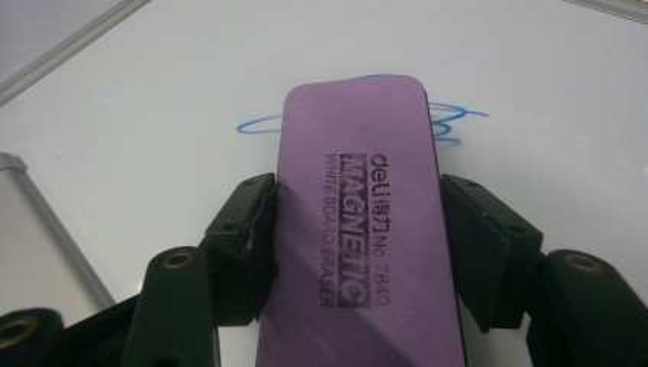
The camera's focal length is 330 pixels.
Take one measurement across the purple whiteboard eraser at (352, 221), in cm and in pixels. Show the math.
Physical size ≈ 4.2 cm
Endpoints: (277, 221), (443, 221)
Size in the image = 443 − 277 = 166 px
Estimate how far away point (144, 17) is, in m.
0.214
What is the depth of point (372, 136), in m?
0.094
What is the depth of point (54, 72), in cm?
20.2
